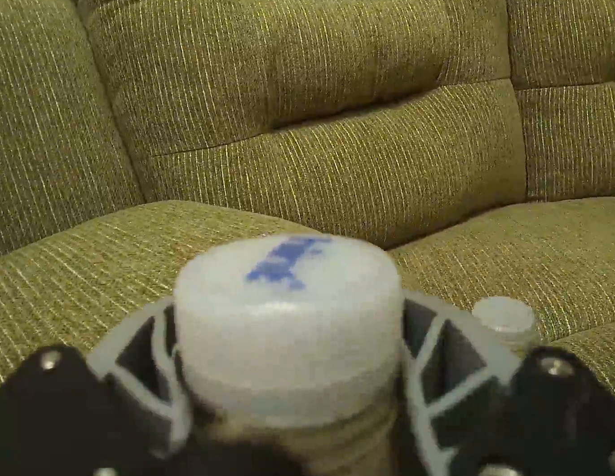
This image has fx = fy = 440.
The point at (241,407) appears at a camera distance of 9 cm.
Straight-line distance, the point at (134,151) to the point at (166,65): 13 cm.
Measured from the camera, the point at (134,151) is 56 cm away.
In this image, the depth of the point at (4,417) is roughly 7 cm.
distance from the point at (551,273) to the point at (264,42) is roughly 45 cm
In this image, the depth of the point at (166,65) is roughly 50 cm.
